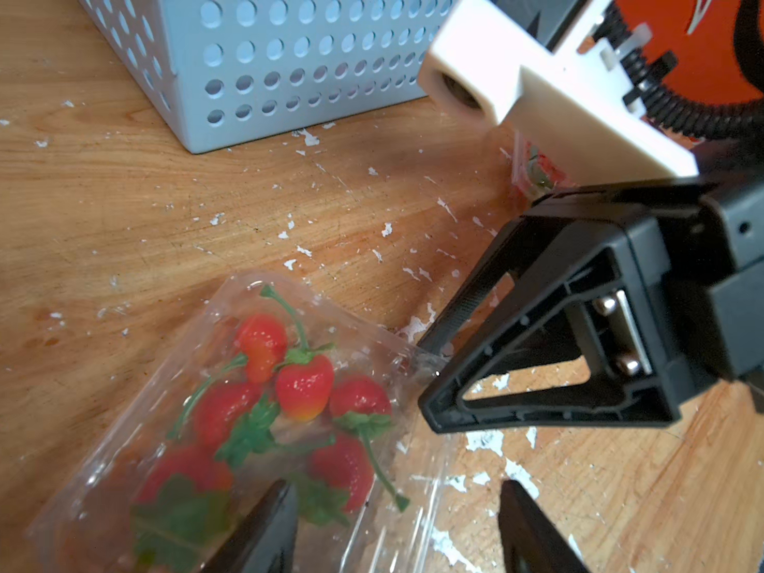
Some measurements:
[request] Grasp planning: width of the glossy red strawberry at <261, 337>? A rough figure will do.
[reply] 2 centimeters
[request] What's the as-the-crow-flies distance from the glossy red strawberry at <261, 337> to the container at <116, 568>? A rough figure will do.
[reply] 8 centimeters
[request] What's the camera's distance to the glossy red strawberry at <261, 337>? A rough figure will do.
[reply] 15 centimeters
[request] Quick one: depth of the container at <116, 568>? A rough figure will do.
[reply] 11 centimeters
